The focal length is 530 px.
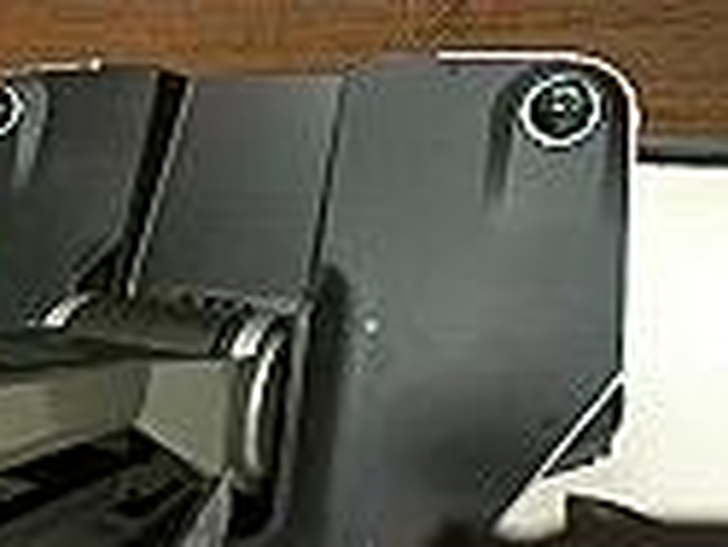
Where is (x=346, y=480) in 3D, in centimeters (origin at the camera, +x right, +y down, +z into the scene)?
(-1.3, 14.9, 38.0)

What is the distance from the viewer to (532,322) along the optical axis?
0.393 m

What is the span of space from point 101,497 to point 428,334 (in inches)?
9.50

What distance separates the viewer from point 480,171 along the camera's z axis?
41.9 centimetres

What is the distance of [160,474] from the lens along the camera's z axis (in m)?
0.281

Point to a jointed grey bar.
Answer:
(119, 352)

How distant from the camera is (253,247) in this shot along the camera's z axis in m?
0.466

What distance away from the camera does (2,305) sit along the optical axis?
1.544 feet

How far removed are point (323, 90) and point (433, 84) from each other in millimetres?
112

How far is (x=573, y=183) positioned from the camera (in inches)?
16.03

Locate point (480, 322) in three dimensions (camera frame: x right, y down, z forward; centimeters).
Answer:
(8.5, 3.6, 39.7)

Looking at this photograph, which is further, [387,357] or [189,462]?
[387,357]

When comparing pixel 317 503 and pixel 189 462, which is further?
pixel 317 503

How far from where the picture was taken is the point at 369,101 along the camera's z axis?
0.444 metres

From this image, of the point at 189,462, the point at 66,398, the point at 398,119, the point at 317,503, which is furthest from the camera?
the point at 398,119

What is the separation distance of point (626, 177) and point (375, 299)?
20.2 cm

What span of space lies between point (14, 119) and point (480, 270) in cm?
47.7

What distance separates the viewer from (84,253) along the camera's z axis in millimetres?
468
